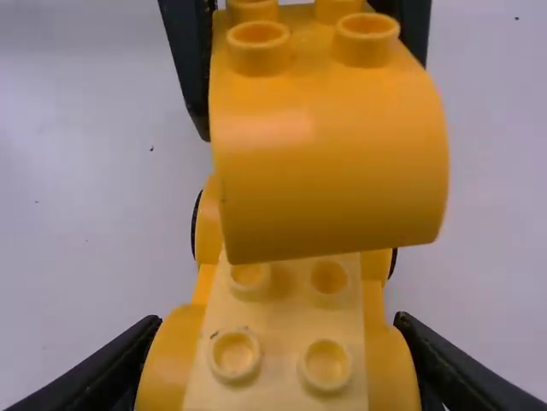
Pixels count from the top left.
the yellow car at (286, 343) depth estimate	5.8 cm.
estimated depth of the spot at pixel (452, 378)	6.3 cm.
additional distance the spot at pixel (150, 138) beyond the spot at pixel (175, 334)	10.3 cm.
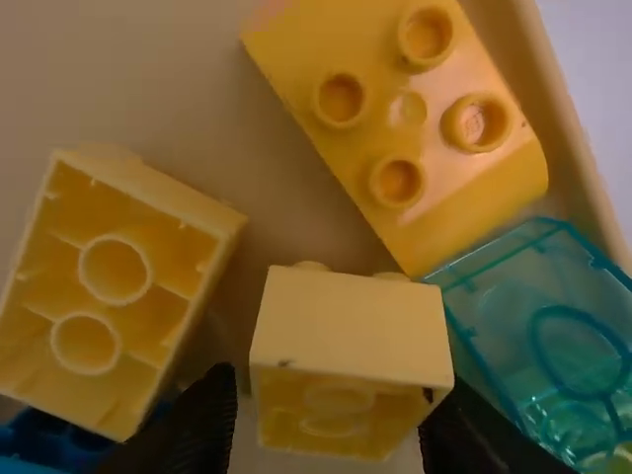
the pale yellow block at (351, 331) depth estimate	6.5 cm.
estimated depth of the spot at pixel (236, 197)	8.9 cm.
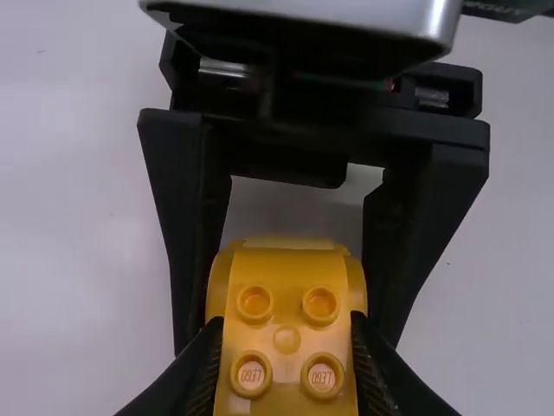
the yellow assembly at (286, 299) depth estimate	8.8 cm.
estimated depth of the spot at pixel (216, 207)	11.7 cm.
